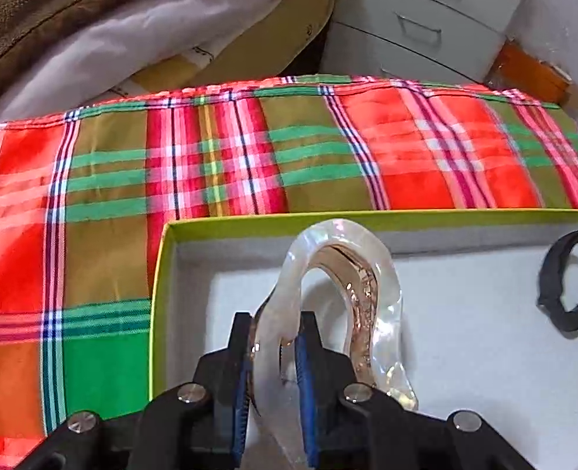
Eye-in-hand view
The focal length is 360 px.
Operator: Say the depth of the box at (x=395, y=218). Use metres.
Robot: Close to 0.147 metres.
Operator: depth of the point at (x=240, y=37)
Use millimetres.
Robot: About 484 millimetres.
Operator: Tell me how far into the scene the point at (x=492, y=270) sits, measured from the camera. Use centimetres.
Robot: Its depth is about 17.4 centimetres.
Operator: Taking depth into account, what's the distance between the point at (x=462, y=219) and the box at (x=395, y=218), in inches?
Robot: Approximately 1.5 inches.
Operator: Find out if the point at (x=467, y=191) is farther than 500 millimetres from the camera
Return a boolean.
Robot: False
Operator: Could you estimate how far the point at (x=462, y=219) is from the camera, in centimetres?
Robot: Roughly 15.5 centimetres from the viewpoint.
